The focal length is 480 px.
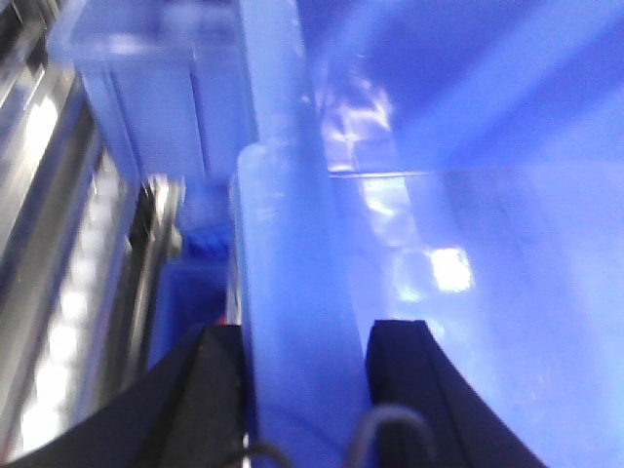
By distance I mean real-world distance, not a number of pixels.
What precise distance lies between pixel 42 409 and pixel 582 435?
0.367 metres

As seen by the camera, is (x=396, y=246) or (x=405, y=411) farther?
(x=396, y=246)

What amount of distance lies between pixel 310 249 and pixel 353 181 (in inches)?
8.69

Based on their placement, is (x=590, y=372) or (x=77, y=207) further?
(x=77, y=207)

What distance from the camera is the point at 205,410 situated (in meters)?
0.084

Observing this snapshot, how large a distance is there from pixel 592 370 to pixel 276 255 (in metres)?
0.253

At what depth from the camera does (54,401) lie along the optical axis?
37.8 centimetres

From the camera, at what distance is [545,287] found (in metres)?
0.304

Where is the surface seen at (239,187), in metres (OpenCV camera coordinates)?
(-0.016, -0.007, 0.131)

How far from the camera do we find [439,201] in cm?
32.8

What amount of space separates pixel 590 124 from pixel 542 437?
0.188m

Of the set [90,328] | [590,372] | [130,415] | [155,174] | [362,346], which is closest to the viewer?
[130,415]

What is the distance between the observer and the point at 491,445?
0.069m

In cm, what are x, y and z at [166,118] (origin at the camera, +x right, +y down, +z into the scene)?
(-12.5, -8.8, 45.3)

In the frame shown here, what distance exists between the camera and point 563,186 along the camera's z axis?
33.5 cm

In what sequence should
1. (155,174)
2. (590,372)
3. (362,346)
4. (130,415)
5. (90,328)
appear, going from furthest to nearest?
(155,174) → (90,328) → (590,372) → (362,346) → (130,415)

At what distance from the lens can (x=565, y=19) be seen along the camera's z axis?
23.9 centimetres

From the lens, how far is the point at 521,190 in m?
0.334

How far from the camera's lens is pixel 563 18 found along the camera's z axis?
238 millimetres

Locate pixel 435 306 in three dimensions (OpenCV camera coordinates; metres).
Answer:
(0.082, 0.057, 0.293)

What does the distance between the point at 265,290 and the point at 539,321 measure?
9.58 inches
